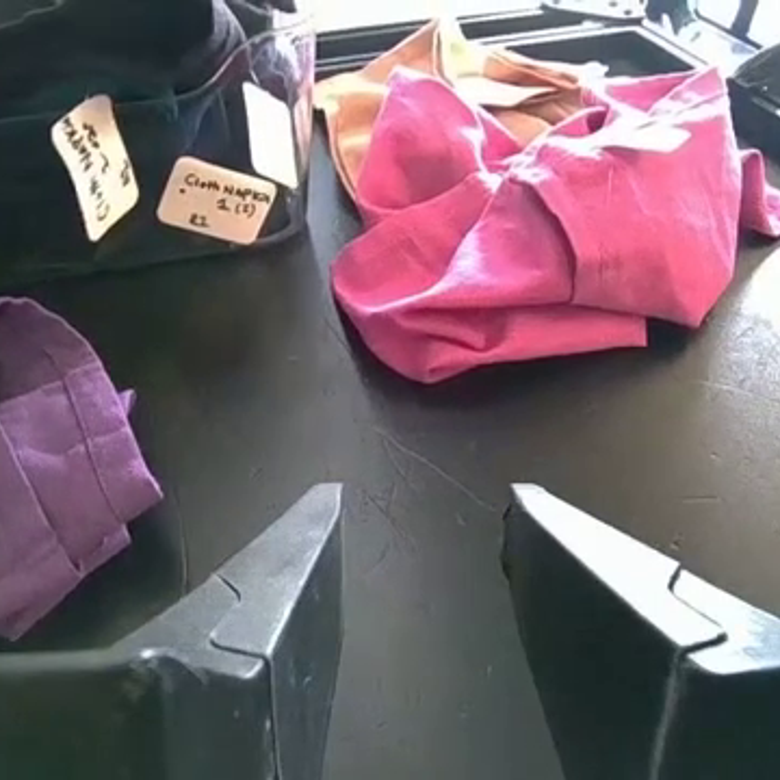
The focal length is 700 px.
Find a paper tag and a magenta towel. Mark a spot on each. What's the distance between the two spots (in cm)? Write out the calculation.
Paper tag: at (217, 198), depth ~ 32.4 cm
Magenta towel: at (570, 206), depth ~ 27.0 cm
Offset in the image plane ~ 14.9 cm
Depth offset = 32.4 - 27.0 = 5.4 cm
Total distance = sqrt(offset in the image plane**2 + depth offset**2) = sqrt(14.9**2 + 5.4**2) = 15.8 cm
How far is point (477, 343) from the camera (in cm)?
27.5
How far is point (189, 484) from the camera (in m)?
0.253
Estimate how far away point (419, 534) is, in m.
0.239
